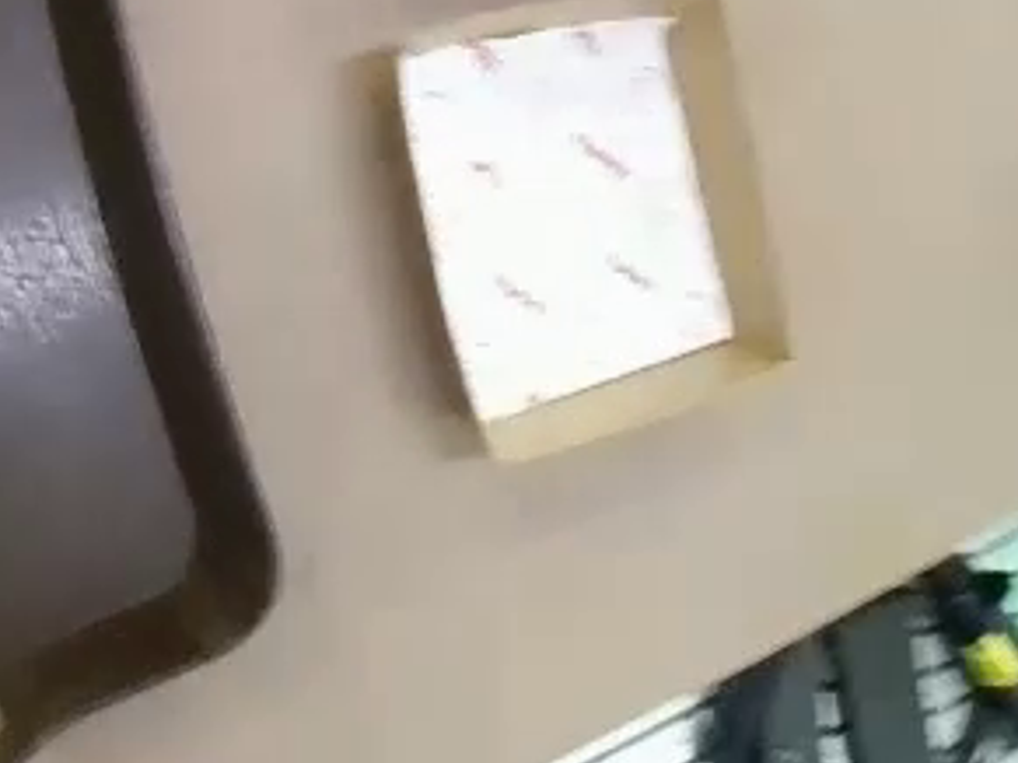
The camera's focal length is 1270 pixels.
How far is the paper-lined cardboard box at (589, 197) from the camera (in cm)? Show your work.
Physical span ≈ 15.4 cm
Edge pixels: (546, 10), (642, 422)
Span in pixels = sqrt((642 - 546)^2 + (422 - 10)^2) = 423 px
Distance = focal length * physical span / span in pixels = 1270 * 15.4 / 423 = 46.2 cm
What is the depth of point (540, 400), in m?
0.452
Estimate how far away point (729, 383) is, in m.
0.468
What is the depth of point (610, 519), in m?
0.477
